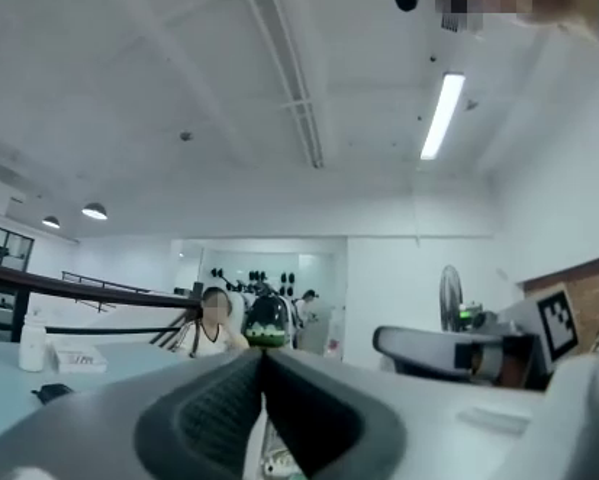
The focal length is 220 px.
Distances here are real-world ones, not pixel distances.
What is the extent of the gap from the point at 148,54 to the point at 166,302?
112.34 inches

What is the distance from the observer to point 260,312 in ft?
5.603

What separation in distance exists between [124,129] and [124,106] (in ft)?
1.833

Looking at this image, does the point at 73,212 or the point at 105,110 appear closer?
the point at 105,110

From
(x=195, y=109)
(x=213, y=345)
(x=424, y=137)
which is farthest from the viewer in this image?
(x=424, y=137)

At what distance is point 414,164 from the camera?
144.08 inches

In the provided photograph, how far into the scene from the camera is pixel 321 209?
12.179 feet

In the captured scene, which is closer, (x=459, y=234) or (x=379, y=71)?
(x=379, y=71)

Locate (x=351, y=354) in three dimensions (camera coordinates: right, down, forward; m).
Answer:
(0.840, 1.746, 3.149)

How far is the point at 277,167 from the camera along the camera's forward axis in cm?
403.7

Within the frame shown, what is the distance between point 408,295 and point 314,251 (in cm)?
265.9

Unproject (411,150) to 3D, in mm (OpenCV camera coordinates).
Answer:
(1890, -1479, 3400)

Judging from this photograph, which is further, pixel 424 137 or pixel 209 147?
pixel 209 147

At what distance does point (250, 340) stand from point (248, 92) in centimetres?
296.2

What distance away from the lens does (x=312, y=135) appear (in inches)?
123.19

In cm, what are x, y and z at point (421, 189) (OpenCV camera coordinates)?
(207.4, -84.7, 351.8)

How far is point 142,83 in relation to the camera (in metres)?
2.111

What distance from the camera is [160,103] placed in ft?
8.136

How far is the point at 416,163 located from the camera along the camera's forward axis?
3.633m

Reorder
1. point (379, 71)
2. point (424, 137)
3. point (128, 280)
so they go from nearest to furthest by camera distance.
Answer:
1. point (379, 71)
2. point (424, 137)
3. point (128, 280)

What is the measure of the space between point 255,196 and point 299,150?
1.153m

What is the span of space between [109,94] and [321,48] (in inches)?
118.66

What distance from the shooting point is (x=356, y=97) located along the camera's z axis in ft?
8.463
